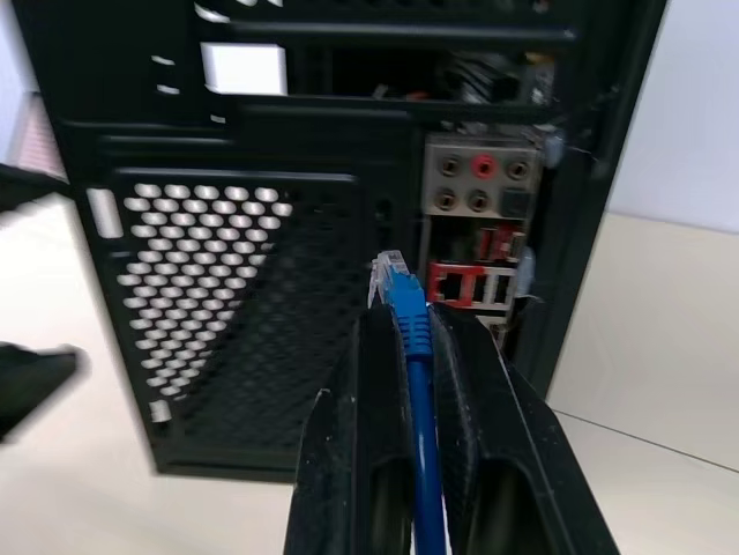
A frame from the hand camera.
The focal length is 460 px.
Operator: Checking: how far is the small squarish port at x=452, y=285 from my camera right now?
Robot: Depth: 18.2 cm.
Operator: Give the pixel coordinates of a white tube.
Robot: This image doesn't seem to have a white tube in it.
